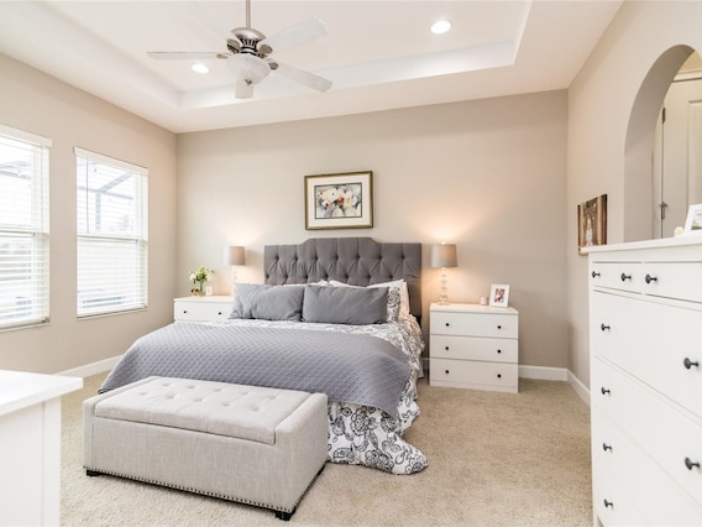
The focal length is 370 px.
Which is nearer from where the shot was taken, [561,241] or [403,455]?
[403,455]

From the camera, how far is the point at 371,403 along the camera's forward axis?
1.93 metres

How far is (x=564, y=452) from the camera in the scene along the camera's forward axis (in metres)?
2.21

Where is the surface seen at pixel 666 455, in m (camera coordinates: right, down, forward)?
(0.89, 0.54, 1.03)

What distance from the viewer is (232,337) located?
2372 mm

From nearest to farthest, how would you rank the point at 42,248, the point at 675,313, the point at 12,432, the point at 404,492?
the point at 12,432 → the point at 675,313 → the point at 404,492 → the point at 42,248

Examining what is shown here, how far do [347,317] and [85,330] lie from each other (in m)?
2.63

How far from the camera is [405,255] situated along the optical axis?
12.5ft

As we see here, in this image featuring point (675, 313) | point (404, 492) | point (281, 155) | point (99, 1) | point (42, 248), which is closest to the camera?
point (675, 313)

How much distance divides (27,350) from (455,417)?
11.6 feet

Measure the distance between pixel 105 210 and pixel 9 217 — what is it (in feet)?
2.97

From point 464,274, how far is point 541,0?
7.57ft

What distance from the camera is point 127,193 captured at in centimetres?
409

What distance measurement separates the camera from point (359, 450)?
6.74ft

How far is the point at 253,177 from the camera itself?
4.44 m

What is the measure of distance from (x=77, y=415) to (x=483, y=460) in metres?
2.80

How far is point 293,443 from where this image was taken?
164 cm

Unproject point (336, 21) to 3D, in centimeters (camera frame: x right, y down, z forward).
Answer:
(-11, -184, 278)

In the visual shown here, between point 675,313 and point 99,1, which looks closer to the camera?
point 675,313

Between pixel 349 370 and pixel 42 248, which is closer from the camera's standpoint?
pixel 349 370

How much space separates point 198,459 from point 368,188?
9.90 ft

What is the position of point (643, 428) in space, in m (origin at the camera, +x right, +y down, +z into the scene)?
(0.93, 0.52, 1.16)

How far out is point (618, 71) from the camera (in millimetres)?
2437
